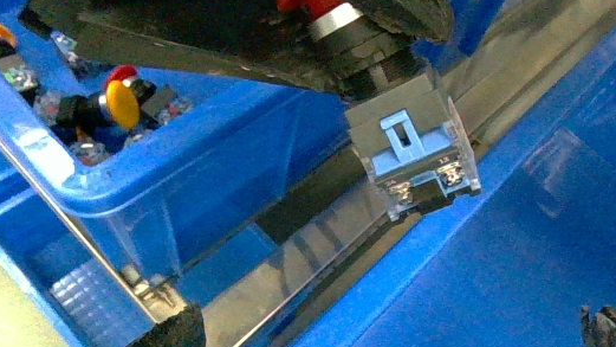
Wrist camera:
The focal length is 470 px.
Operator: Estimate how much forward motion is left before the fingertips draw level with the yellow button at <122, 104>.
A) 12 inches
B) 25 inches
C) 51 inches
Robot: A)
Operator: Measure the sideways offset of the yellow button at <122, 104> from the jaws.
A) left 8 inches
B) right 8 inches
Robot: A)
